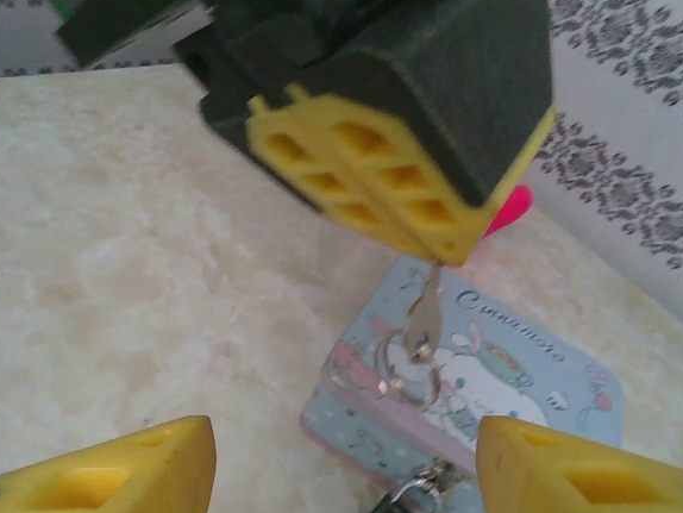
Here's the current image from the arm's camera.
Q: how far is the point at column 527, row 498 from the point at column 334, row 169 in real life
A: 2.6 inches.
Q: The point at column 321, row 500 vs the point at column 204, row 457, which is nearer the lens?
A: The point at column 204, row 457.
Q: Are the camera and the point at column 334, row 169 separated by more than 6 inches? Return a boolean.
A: False
